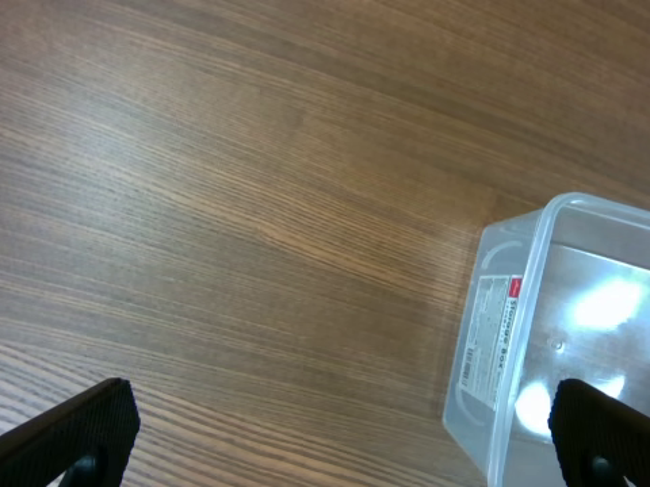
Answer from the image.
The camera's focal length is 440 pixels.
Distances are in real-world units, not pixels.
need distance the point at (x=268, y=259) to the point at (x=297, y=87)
Somewhere around 12.8 cm.
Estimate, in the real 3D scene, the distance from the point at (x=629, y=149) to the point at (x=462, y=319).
Around 21.3 cm, point to point.
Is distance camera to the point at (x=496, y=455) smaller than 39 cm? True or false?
True.
